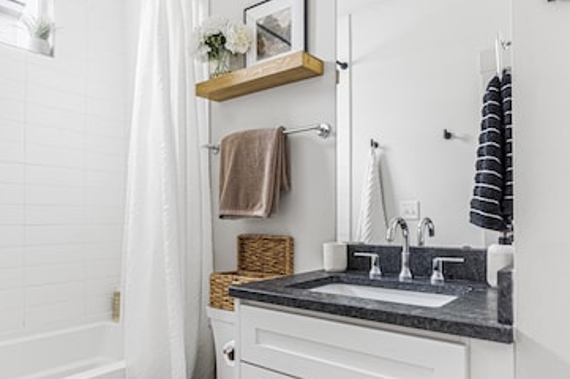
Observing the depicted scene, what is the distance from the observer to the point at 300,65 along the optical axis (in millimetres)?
1658

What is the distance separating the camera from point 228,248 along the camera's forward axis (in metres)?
2.08

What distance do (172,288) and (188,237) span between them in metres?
0.26

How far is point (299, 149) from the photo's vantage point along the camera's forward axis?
1.82 meters

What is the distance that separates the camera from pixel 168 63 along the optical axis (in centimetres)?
201

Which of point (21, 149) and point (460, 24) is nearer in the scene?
point (460, 24)

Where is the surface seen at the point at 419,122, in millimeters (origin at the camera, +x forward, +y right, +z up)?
(1504, 442, 220)

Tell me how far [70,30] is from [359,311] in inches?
90.8

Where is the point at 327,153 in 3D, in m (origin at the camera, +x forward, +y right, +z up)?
(1.74, 0.16, 0.14)

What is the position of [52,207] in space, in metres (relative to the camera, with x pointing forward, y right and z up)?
(2.27, -1.25, -0.10)

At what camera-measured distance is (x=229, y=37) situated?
6.29 ft

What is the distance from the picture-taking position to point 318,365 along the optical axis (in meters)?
1.01

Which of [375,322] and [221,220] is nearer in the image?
[375,322]

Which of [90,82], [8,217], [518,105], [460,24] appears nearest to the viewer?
[518,105]

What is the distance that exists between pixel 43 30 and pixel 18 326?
1537 millimetres

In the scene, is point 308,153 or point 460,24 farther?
point 308,153

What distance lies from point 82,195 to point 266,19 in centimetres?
140

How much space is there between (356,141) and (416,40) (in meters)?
0.39

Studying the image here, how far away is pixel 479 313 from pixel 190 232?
1403 mm

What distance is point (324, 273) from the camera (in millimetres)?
1472

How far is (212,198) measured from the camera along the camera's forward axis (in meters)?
2.16

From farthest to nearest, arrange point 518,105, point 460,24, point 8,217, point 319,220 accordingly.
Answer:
1. point 8,217
2. point 319,220
3. point 460,24
4. point 518,105

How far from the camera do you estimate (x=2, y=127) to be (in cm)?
210
